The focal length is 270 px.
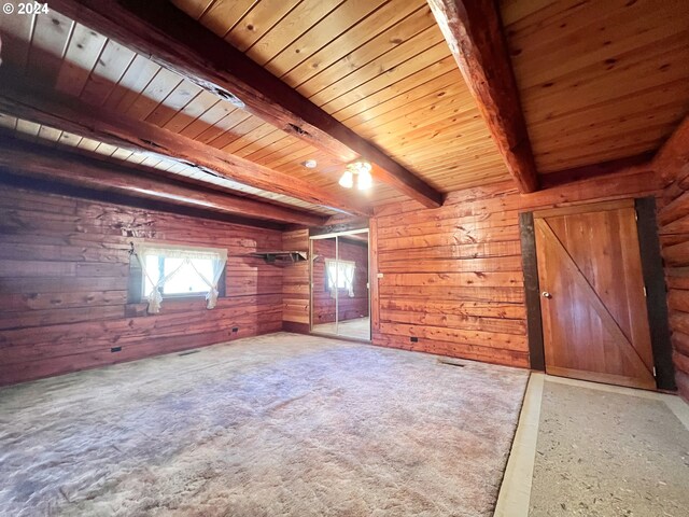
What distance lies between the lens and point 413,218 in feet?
14.1

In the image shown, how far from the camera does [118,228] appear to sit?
3998mm

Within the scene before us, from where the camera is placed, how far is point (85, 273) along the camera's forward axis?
3.68m

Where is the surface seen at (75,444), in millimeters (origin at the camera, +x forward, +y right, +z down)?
(1877, -1882, 1301)

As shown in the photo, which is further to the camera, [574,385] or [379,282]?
[379,282]

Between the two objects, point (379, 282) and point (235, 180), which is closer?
point (235, 180)

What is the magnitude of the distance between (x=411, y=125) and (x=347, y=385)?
8.53 ft

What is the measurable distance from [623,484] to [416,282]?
2918 millimetres

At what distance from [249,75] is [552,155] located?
9.73 ft

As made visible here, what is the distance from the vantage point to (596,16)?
1.29 metres

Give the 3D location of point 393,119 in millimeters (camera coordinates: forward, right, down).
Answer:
(2133, 390, -1110)

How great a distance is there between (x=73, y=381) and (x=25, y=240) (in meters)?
1.81

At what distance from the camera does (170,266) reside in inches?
179

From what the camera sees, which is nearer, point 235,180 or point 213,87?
point 213,87

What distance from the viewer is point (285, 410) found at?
7.58ft

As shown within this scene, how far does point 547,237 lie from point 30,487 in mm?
4790

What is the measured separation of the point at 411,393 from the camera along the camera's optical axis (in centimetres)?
262

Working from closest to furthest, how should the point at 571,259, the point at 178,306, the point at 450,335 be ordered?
the point at 571,259, the point at 450,335, the point at 178,306

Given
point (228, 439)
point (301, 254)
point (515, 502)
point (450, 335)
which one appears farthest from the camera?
point (301, 254)

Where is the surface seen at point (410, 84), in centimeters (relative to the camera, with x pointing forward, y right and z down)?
(176, 43, -114)

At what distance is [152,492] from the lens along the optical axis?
4.66 feet

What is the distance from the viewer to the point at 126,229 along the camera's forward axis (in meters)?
4.07

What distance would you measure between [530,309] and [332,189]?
2982 mm
